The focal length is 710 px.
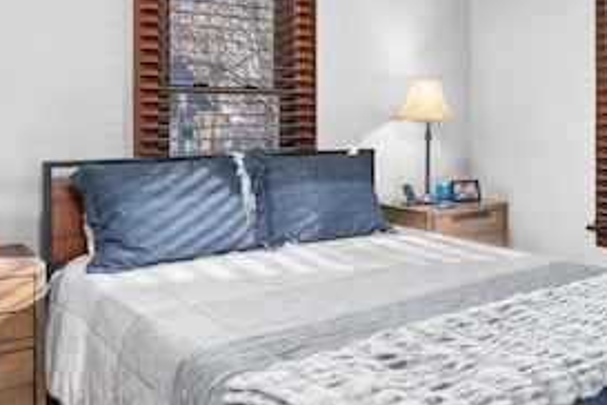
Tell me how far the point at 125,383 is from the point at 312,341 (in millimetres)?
604

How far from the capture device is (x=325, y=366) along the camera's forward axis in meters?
1.53

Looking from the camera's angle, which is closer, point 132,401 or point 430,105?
point 132,401

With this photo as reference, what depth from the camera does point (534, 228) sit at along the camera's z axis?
409 cm

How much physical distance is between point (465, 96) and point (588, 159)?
3.24ft

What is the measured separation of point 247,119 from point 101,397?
170cm

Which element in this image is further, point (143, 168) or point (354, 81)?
point (354, 81)

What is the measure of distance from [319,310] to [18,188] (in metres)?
1.60

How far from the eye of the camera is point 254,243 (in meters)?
3.08

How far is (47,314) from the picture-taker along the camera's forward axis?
2833mm

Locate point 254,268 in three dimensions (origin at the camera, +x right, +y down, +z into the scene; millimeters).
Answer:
(-167, 230, 2729)

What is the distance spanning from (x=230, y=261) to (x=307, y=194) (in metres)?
0.57

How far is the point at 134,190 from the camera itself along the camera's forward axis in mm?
2946

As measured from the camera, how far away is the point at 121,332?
2229mm

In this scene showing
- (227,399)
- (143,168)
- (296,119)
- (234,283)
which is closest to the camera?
(227,399)

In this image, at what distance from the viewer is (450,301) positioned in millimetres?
2107

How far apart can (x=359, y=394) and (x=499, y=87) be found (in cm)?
324

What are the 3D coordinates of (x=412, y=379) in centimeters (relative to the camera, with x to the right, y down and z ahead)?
(22, 34, 144)

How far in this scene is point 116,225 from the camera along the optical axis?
286 centimetres

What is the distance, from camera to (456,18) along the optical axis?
434 cm

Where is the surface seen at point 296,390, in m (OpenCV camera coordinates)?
(0.00, 0.35, 1.43)

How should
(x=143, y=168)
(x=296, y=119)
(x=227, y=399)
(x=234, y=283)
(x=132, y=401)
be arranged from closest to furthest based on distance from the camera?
(x=227, y=399) < (x=132, y=401) < (x=234, y=283) < (x=143, y=168) < (x=296, y=119)

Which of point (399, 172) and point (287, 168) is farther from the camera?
point (399, 172)
